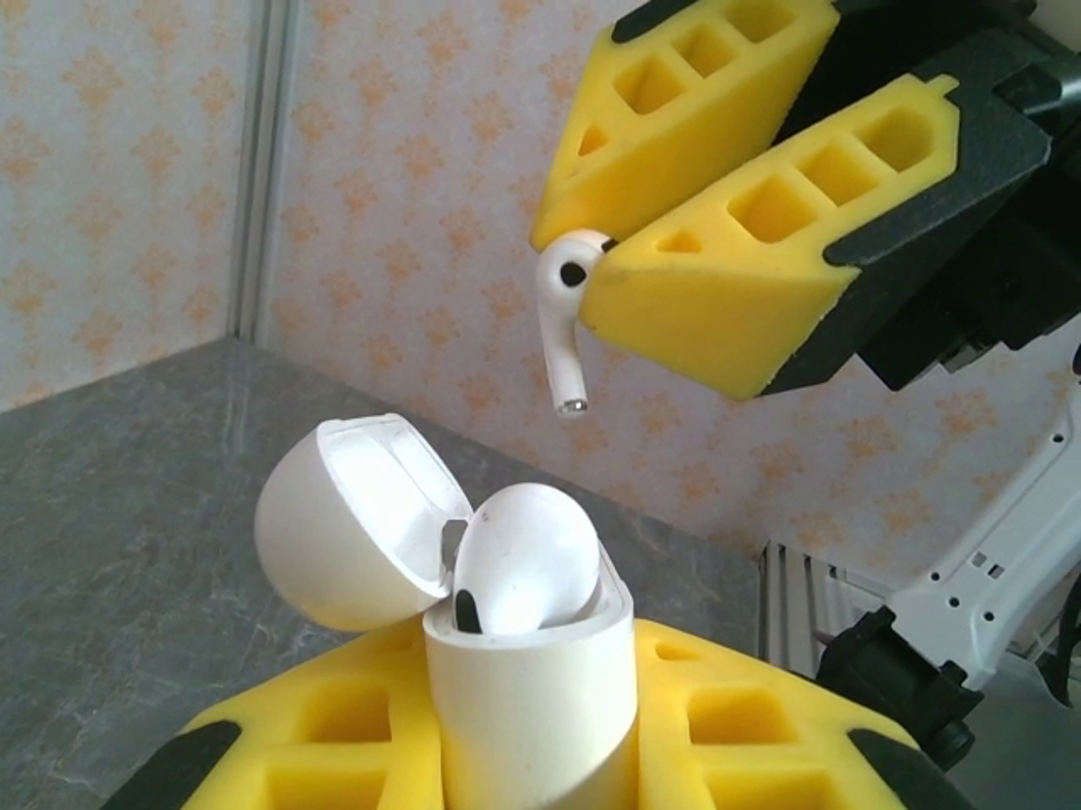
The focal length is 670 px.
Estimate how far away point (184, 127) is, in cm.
70.0
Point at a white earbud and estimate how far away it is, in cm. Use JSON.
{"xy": [527, 569], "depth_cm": 6.3}
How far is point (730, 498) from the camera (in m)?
0.767
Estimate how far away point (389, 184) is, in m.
0.774
